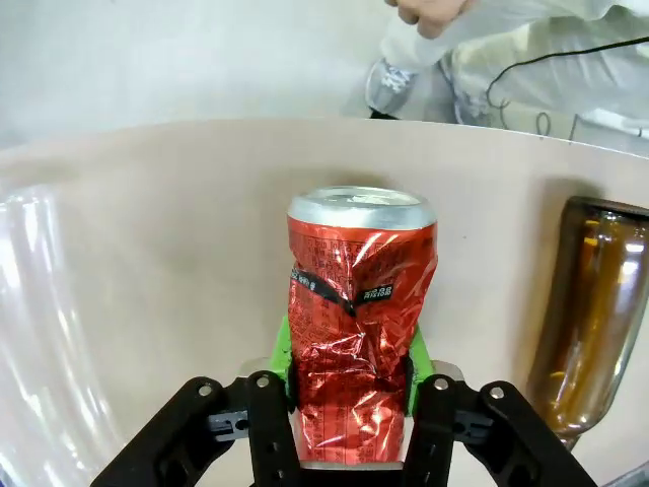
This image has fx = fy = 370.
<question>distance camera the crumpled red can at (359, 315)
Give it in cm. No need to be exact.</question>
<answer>I'd say 11 centimetres.</answer>
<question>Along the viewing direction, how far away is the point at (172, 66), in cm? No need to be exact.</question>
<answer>The point at (172, 66) sits about 82 centimetres away.</answer>
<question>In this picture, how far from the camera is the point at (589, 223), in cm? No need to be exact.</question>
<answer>13 centimetres from the camera.</answer>
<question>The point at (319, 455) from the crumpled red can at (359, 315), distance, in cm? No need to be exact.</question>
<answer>roughly 6 centimetres</answer>
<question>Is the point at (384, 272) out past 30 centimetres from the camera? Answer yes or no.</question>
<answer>No</answer>
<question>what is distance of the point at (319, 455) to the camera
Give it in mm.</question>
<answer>About 123 millimetres.</answer>
